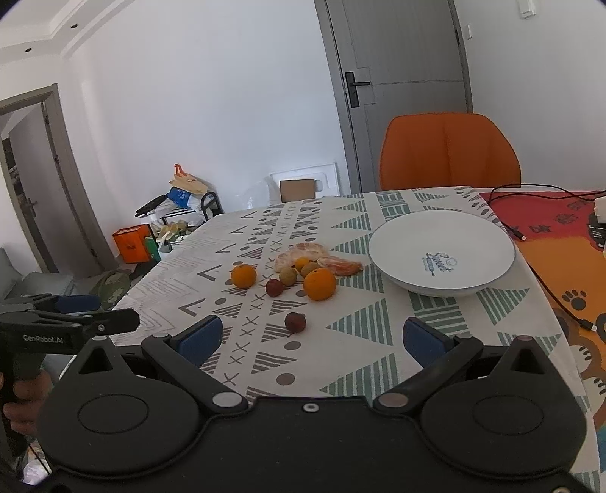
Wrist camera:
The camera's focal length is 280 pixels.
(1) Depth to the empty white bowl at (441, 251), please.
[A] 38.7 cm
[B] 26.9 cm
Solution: A
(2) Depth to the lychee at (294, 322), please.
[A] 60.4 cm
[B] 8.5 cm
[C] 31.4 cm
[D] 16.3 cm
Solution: C
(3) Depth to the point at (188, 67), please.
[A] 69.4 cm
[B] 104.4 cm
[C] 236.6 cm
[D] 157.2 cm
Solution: D
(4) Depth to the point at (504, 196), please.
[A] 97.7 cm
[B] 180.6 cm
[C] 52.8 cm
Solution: C
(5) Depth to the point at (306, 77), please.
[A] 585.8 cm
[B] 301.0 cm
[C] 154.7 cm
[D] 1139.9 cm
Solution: C
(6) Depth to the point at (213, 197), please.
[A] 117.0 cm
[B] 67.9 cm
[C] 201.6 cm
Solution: C
